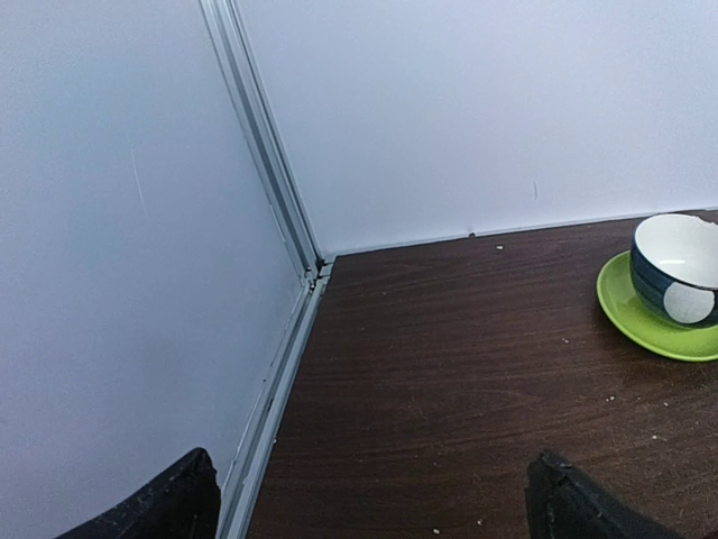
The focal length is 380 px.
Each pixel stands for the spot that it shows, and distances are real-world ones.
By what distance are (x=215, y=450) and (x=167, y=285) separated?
0.13 metres

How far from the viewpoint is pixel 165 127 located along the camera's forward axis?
0.26m

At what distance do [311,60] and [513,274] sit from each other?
0.32m

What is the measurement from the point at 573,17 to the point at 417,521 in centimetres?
49.0

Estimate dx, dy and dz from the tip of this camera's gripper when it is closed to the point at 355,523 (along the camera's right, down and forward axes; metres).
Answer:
(-0.009, 0.098, 0.108)

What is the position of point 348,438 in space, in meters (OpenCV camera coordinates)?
(-0.015, 0.114, 0.257)

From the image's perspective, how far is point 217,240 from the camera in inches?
12.58

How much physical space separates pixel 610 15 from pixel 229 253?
48.8 cm

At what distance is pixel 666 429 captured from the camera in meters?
0.19

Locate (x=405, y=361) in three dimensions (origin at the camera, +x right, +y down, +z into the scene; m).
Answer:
(0.031, 0.067, 0.308)

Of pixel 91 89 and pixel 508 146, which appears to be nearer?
pixel 91 89

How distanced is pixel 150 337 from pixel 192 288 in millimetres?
62

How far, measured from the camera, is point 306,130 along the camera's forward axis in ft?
1.39

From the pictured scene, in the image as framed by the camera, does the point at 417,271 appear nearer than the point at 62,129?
No

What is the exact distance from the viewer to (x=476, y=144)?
1.339ft

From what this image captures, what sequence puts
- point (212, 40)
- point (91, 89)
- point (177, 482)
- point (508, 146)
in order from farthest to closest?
point (508, 146), point (212, 40), point (91, 89), point (177, 482)

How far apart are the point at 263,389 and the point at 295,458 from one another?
98mm

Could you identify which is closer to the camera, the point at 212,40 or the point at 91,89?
the point at 91,89

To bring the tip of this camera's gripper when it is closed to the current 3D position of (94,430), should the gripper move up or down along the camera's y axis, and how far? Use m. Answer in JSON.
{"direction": "down", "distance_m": 0.031}

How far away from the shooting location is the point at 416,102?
391mm

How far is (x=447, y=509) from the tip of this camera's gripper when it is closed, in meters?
0.14

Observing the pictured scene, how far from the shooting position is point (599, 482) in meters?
0.18

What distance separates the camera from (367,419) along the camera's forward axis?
0.27 metres

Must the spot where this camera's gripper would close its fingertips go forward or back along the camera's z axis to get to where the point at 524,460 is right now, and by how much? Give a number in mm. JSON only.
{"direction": "forward", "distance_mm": 115}

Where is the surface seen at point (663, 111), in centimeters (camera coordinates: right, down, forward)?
(36.6, -20.9, 33.6)

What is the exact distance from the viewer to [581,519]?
0.06 m

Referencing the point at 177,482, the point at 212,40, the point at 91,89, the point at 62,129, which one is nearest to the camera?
the point at 177,482
